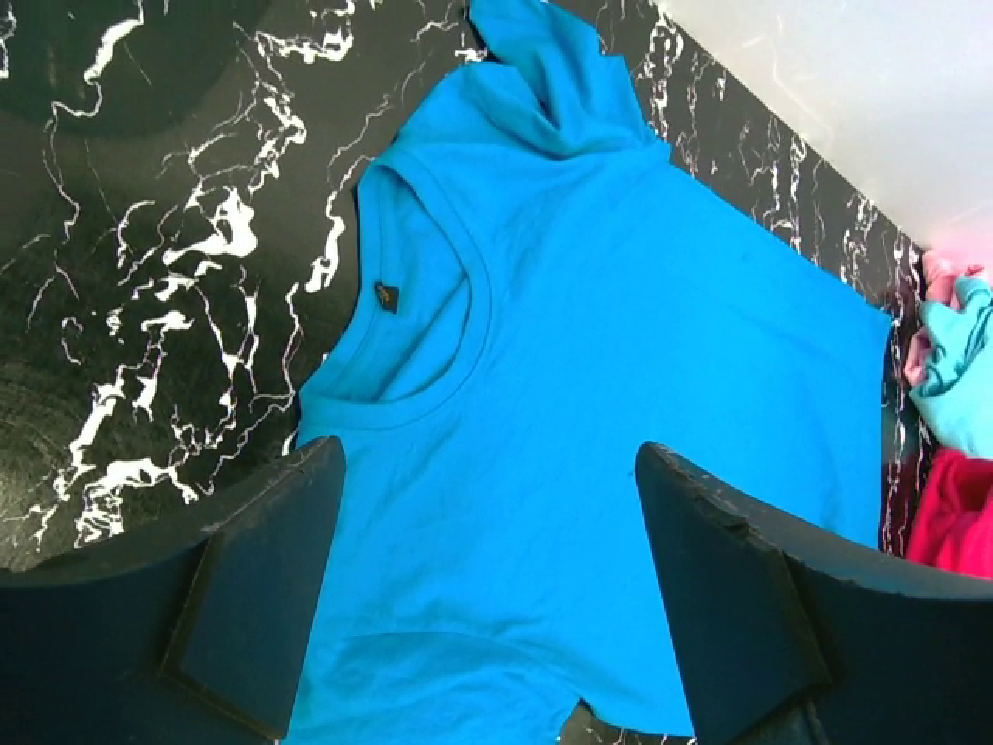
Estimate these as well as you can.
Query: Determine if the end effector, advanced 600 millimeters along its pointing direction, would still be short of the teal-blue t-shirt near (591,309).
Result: No
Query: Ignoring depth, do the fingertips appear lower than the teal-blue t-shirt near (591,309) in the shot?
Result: Yes
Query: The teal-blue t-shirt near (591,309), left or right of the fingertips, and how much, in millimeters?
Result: 71 millimeters to the right
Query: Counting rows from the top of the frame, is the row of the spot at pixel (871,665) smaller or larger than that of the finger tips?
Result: Larger
